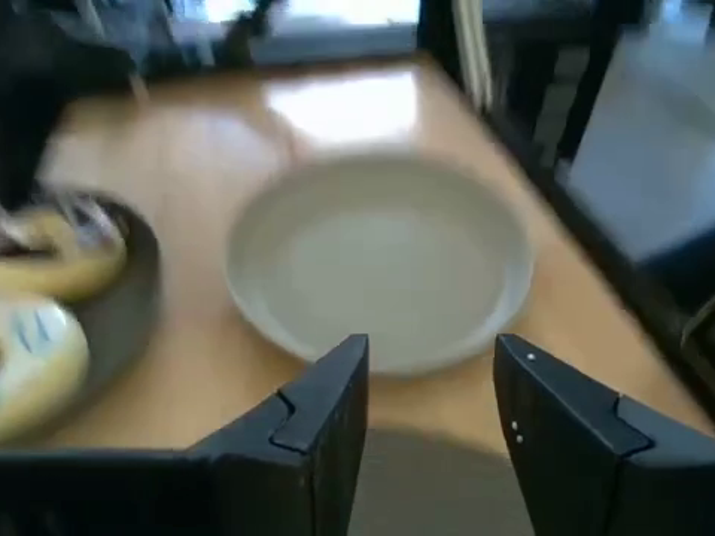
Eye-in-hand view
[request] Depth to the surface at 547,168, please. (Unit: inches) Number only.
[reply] 16.0
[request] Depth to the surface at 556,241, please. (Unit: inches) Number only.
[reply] 13.8
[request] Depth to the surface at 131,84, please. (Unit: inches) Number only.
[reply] 19.4
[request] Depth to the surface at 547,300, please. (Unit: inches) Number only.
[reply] 12.3
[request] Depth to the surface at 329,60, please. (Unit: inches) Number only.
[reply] 21.2
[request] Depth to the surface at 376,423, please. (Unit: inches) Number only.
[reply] 9.9
